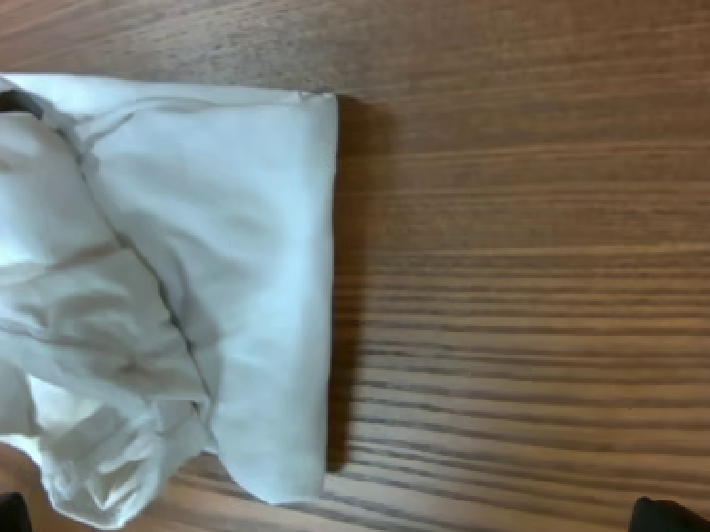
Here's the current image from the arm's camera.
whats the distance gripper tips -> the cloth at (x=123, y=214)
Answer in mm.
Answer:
around 185 mm
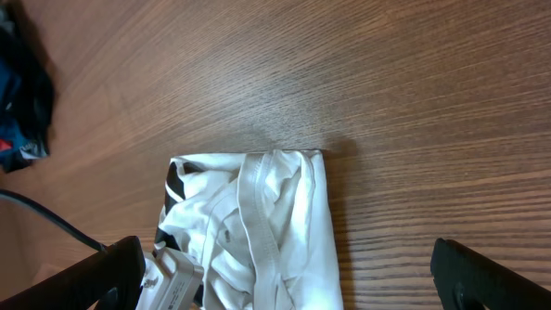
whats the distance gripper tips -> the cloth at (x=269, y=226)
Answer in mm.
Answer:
around 176 mm
